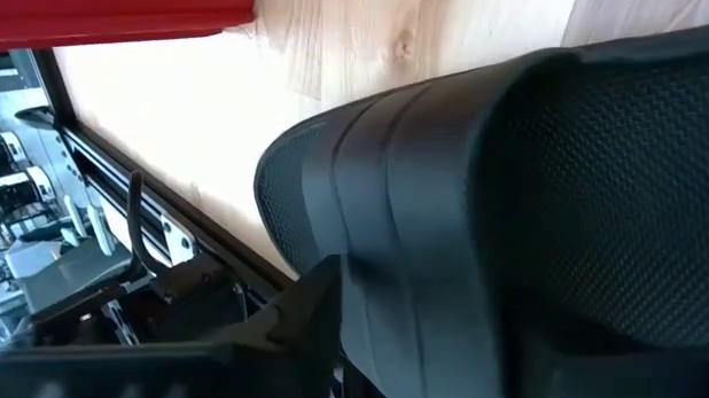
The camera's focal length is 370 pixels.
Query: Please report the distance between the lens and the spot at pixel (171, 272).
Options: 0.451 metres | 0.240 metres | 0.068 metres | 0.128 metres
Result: 0.240 metres
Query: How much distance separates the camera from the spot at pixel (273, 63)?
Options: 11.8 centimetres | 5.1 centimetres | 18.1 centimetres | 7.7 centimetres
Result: 18.1 centimetres
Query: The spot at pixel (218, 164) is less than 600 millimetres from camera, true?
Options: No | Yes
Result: Yes
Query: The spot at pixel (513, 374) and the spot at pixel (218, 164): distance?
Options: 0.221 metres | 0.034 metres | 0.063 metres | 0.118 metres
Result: 0.221 metres
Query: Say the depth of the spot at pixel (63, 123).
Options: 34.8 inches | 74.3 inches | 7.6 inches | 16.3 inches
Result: 16.3 inches
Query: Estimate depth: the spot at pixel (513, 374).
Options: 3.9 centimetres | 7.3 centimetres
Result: 7.3 centimetres
